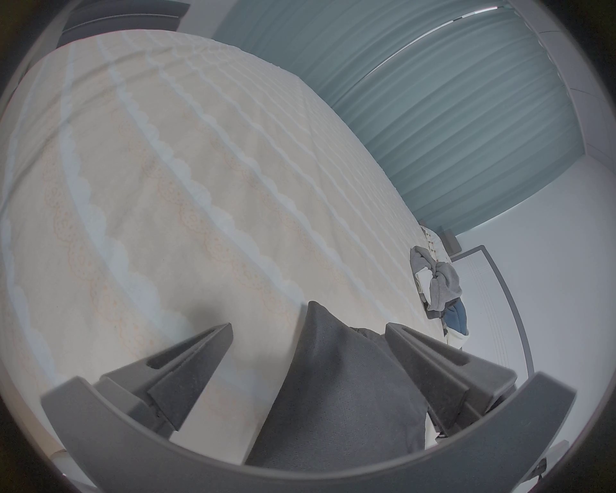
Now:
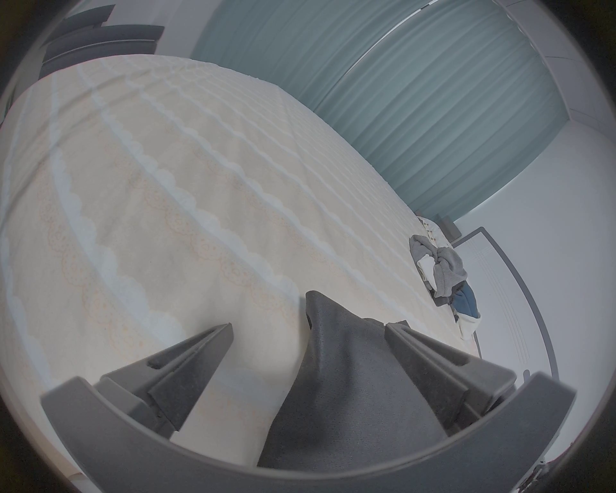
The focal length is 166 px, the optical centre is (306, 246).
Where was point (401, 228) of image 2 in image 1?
[404, 238]
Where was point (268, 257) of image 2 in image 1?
[278, 261]
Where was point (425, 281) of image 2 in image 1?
[421, 293]
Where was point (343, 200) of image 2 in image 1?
[353, 206]
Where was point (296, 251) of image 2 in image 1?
[305, 257]
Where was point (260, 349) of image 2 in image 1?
[265, 351]
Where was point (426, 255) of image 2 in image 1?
[425, 268]
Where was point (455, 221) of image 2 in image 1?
[457, 235]
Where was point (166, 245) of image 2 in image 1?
[179, 242]
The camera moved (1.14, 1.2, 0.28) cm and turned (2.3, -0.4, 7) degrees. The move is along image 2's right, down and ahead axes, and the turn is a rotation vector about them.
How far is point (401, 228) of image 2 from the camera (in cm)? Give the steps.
In image 1: (404, 238)
Lens distortion: too large to triangulate
Depth ≈ 53.3 cm
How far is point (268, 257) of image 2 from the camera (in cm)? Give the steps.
In image 1: (278, 261)
Lens distortion: small
Without the rotation = (278, 261) rotated by (-2.3, 0.4, -7) degrees = (282, 271)
Disparity in x = 282 - 268 = 14 px
Pixels from centre = 282 - 306 = -24 px
Depth = (focal length × move right - pixels from centre × move ahead) / disparity = (166 × 1.14 - (-24) × 0.28) / 14 = (189.24 - (-6.72)) / 14 = 195.96 / 14 = 14.0 cm
